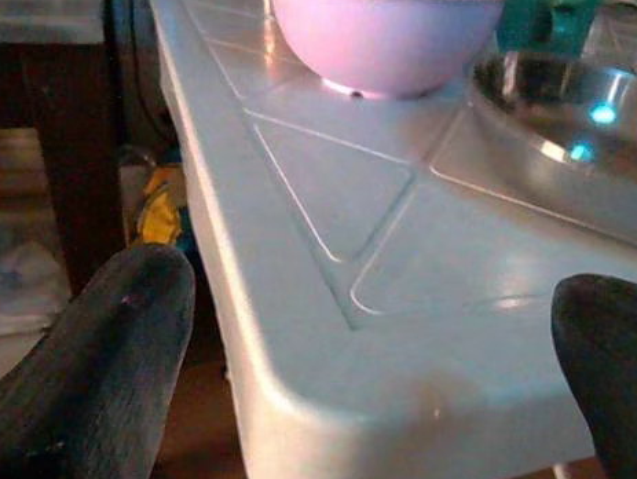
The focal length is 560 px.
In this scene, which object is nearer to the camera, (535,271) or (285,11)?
(535,271)

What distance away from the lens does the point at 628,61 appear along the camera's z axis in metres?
0.462

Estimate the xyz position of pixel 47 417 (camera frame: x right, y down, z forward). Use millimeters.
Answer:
(-29, 19, 60)

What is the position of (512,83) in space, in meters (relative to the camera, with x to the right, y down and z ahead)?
(0.101, -0.082, 0.291)

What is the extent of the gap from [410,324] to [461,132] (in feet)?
0.556

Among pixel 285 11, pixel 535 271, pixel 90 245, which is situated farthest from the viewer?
pixel 90 245

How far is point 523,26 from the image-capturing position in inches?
14.79

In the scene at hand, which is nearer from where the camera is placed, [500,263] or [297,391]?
[297,391]

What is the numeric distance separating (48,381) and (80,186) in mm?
497

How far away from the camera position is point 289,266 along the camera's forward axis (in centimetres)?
18.3

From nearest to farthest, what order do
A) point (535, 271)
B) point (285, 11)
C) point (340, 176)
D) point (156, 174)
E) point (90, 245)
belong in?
point (535, 271) → point (340, 176) → point (285, 11) → point (90, 245) → point (156, 174)

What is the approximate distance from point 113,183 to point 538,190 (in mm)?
416

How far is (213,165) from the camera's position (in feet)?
0.806

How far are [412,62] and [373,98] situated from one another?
0.038m

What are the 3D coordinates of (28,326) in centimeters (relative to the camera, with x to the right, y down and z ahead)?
(-42.2, 12.7, 81.9)

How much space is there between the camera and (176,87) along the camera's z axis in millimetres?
338

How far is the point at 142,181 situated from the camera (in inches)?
37.11

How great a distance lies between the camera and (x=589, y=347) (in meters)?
0.087

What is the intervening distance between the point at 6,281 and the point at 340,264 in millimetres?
820

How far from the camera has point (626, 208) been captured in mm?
192

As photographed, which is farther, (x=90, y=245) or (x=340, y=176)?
(x=90, y=245)

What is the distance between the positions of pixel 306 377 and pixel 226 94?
0.228 metres

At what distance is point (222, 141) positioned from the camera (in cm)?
26.9
